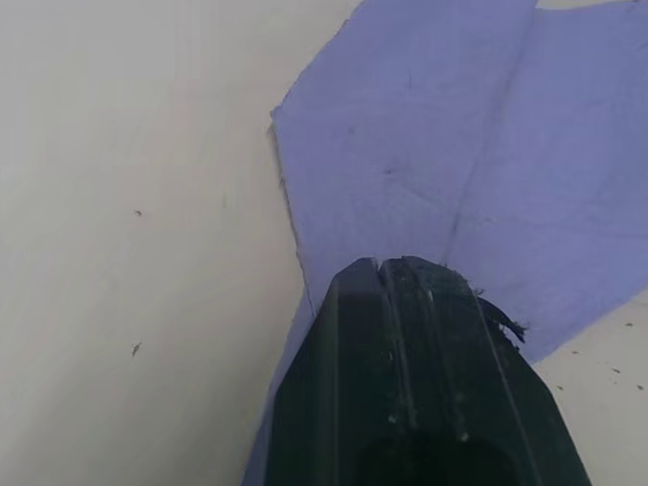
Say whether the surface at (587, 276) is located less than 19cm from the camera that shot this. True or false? True.
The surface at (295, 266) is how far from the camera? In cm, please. 10.1cm.
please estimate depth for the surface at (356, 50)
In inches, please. 4.7in.
